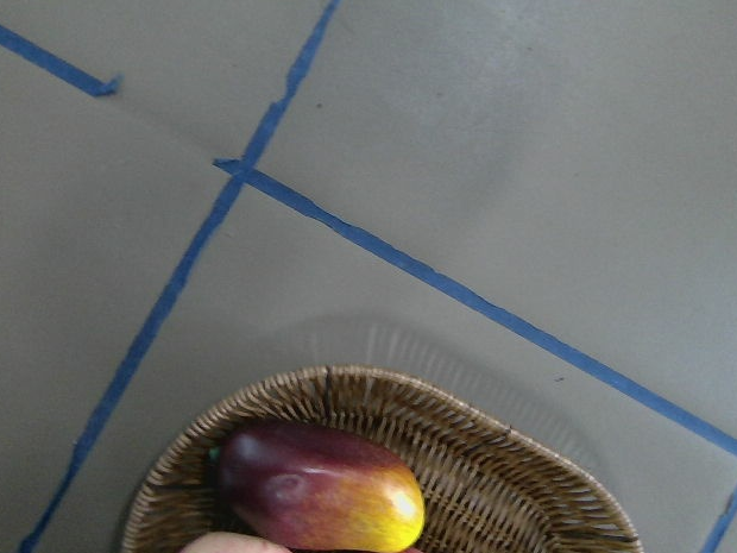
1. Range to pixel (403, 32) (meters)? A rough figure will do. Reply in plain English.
Looking through the camera, pixel (403, 32) is about 0.34 m away.
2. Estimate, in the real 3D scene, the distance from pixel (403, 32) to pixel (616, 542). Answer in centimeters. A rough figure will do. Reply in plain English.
Measured in 3D, the distance from pixel (403, 32) to pixel (616, 542) is 34 cm.
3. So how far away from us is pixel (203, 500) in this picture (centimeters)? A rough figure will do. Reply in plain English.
The distance between the lens and pixel (203, 500) is 32 cm.
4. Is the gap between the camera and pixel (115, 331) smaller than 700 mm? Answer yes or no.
yes
